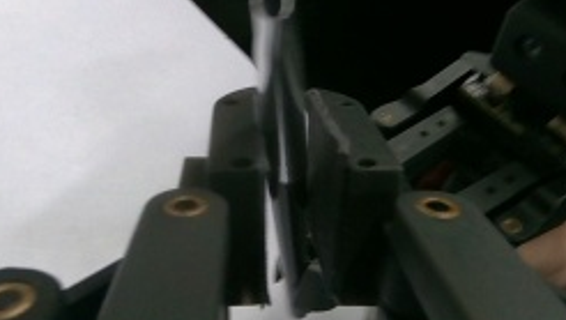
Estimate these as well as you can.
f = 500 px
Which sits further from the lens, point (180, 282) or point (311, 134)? Point (311, 134)
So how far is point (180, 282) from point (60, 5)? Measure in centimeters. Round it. About 36 cm
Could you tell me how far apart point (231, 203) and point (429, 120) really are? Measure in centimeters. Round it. About 12 cm
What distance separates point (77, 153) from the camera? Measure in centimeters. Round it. About 27 cm
